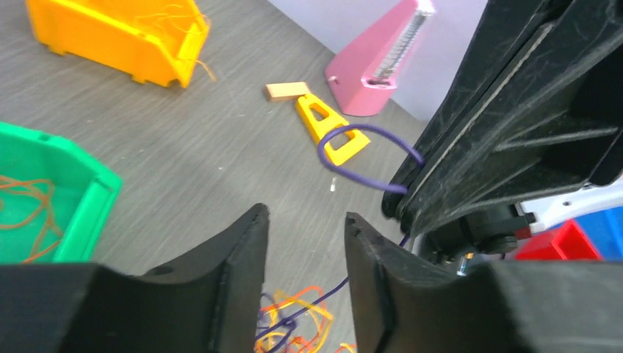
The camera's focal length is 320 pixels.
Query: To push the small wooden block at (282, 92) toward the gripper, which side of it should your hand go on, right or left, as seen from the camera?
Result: left
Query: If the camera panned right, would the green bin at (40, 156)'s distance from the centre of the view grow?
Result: yes
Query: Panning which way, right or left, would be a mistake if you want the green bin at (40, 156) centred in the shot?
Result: right
